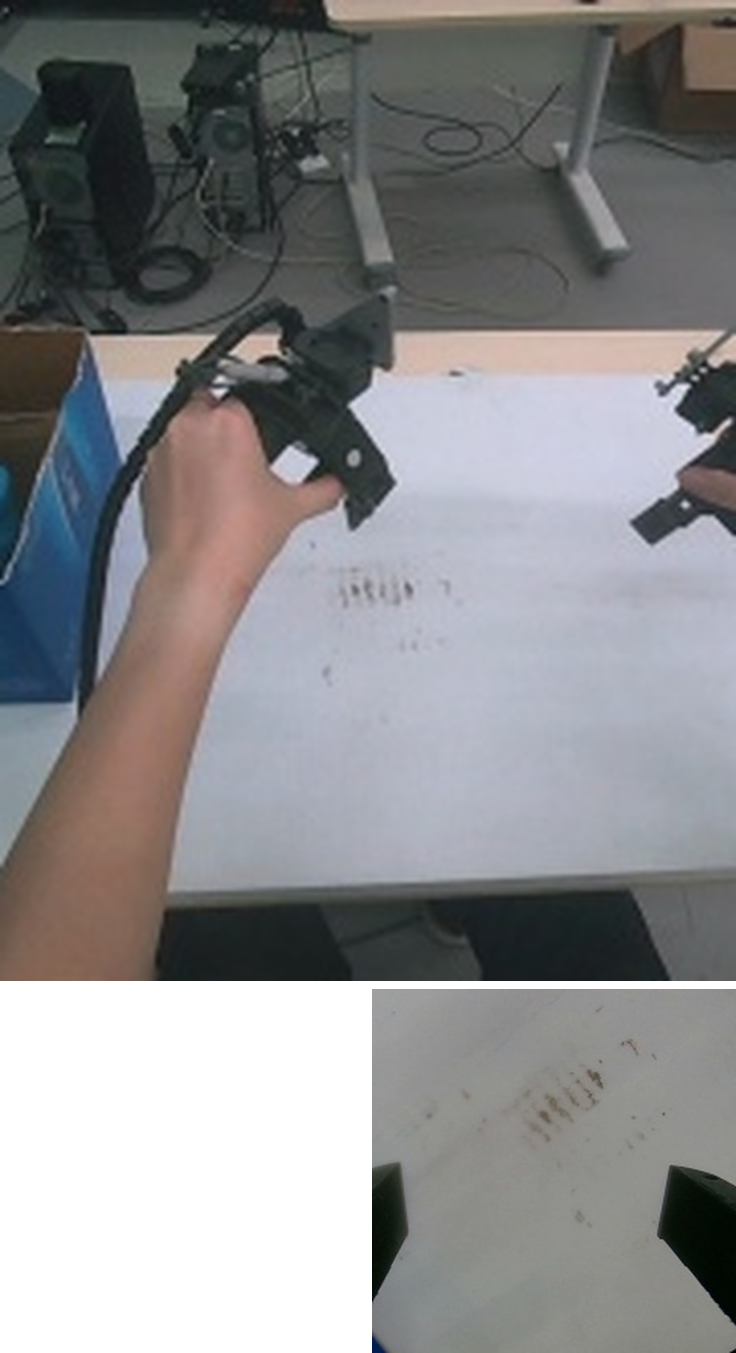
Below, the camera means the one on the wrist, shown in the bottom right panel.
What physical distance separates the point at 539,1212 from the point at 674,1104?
126 millimetres

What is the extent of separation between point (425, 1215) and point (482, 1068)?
0.393 feet

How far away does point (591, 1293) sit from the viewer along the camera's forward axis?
0.266 m

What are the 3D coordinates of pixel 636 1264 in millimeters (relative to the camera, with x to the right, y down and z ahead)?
(62, 72, 267)

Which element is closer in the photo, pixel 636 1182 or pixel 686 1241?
pixel 686 1241

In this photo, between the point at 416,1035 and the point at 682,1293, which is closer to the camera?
the point at 416,1035

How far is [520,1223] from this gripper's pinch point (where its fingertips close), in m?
0.144

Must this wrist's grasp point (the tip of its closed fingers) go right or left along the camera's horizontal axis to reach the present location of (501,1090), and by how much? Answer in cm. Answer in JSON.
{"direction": "left", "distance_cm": 3.0}

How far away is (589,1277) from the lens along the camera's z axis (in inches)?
10.41

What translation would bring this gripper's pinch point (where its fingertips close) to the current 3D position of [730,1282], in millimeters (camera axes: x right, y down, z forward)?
(49, 18, -30)

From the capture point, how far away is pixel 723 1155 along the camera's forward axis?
0.861 ft

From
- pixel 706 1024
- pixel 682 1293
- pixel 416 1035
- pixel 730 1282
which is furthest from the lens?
pixel 682 1293

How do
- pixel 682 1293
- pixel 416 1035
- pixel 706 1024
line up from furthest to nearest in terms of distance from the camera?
pixel 682 1293 → pixel 706 1024 → pixel 416 1035

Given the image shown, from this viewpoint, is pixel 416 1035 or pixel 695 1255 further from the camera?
pixel 416 1035

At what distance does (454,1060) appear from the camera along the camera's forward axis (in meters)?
0.233

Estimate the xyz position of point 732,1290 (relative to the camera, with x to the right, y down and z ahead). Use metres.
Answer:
(0.041, 0.028, 0.083)

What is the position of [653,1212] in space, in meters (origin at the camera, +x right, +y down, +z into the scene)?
(0.073, 0.031, 0.263)

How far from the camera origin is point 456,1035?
9.07 inches

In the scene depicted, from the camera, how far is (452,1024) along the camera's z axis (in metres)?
0.229

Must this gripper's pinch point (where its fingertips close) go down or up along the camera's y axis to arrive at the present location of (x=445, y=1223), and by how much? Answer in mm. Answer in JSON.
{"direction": "down", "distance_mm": 33}

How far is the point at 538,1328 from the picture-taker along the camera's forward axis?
0.266m

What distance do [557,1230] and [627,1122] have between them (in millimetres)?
95

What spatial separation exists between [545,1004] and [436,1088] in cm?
9.8

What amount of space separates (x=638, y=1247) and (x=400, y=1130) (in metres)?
0.203

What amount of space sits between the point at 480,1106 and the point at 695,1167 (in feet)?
0.542

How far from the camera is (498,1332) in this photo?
0.263m

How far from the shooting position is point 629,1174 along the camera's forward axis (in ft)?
0.843
